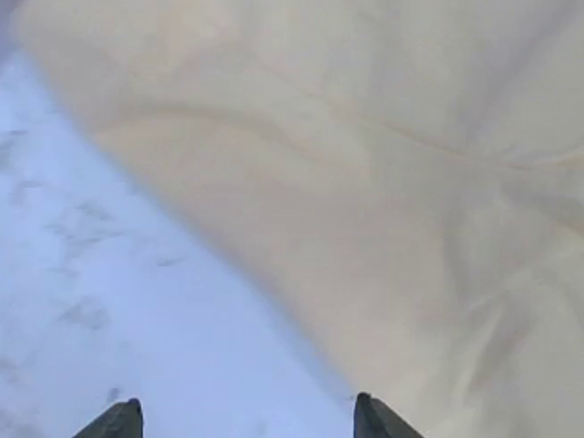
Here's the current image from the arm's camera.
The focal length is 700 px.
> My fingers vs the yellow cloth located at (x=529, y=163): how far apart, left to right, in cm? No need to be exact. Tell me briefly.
Just about 11 cm to the right.
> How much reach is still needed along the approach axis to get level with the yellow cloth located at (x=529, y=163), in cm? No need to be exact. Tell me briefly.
That'd be 14 cm.
